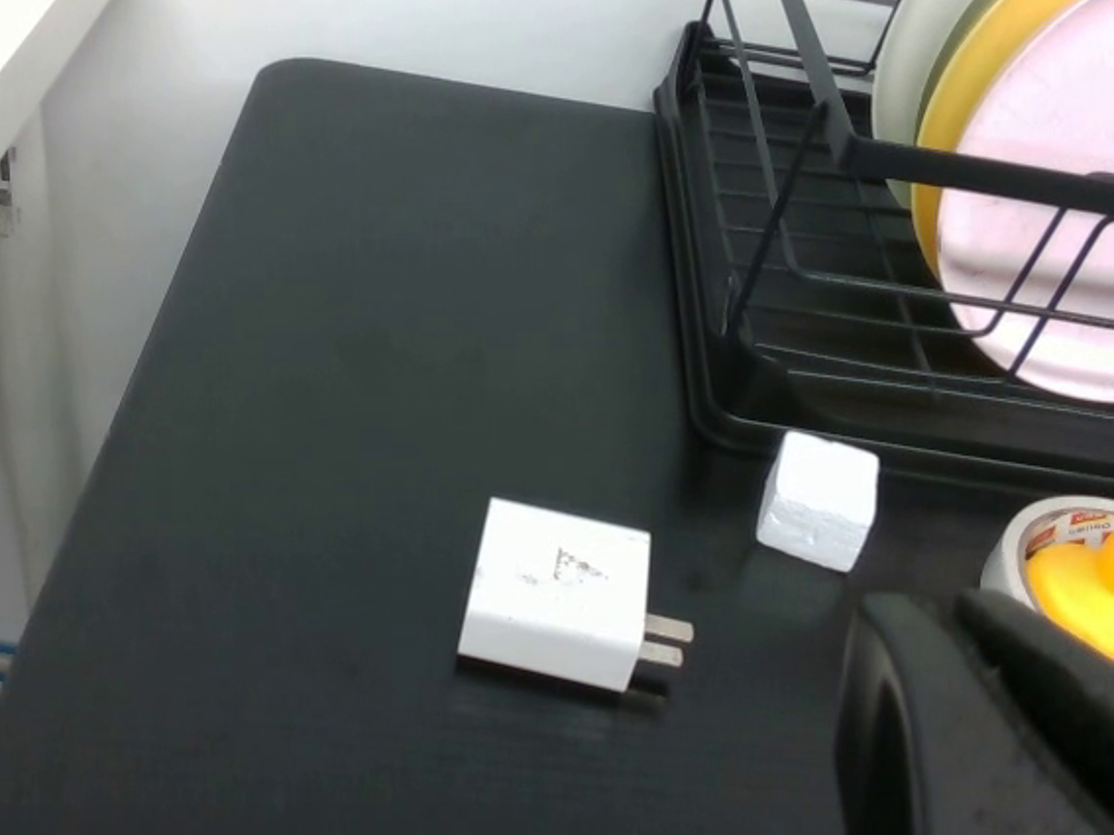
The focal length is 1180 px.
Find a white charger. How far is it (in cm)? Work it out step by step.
Location: (557, 600)
Endpoints: (474, 575), (691, 625)
Span in the image = sqrt((691 - 474)^2 + (625 - 575)^2) = 223 px
Actual span ≈ 7.2 cm
Distance = focal length * actual span / span in the image = 1180 * 7.2 / 223 = 38.1 cm
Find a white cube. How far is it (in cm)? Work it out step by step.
Location: (820, 505)
Endpoints: (801, 557), (839, 443)
Span in the image = sqrt((839 - 801)^2 + (557 - 443)^2) = 120 px
Actual span ≈ 4.5 cm
Distance = focal length * actual span / span in the image = 1180 * 4.5 / 120 = 44.2 cm
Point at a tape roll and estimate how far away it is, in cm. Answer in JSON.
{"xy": [1050, 521], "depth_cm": 43.3}
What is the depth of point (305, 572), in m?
0.38
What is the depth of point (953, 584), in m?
0.42
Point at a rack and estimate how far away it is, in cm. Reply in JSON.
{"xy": [820, 329], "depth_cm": 52.1}
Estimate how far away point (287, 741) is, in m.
0.33
